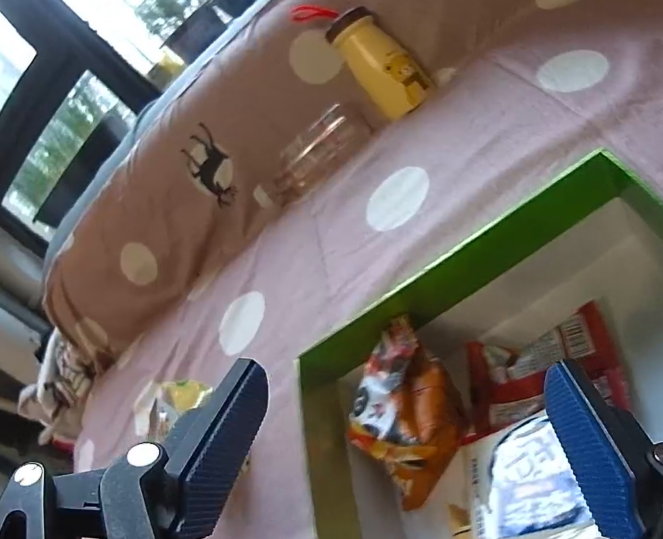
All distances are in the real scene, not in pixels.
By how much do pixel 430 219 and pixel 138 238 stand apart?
475 millimetres

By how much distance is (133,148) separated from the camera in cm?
61.5

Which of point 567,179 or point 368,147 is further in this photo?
point 368,147

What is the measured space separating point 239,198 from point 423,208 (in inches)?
12.33

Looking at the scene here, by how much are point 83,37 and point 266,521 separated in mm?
1224

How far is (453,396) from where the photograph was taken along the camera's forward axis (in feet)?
0.677

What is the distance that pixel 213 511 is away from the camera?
8.0 centimetres

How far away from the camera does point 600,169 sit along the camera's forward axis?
18.4cm

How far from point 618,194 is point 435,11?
36.7 cm

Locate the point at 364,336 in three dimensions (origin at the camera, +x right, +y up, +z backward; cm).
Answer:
(1.8, -3.7, -24.5)

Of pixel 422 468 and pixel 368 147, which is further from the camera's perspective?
pixel 368 147

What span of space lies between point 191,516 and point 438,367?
0.160 metres

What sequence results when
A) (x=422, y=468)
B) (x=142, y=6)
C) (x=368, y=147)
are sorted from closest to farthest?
(x=422, y=468) → (x=368, y=147) → (x=142, y=6)

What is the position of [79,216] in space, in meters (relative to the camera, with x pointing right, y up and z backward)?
(-0.430, 0.080, -0.661)

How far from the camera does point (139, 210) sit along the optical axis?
0.618m

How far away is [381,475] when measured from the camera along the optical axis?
0.239 m

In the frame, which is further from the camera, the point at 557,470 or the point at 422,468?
the point at 422,468

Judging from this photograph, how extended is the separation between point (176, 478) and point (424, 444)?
0.489 ft

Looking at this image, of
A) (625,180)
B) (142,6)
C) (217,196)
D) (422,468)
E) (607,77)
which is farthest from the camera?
(142,6)

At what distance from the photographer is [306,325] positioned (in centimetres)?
38.6

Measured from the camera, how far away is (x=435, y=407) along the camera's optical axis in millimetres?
191

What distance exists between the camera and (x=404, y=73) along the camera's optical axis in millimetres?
456

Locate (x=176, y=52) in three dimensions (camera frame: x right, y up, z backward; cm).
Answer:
(-48.1, 62.2, -114.7)
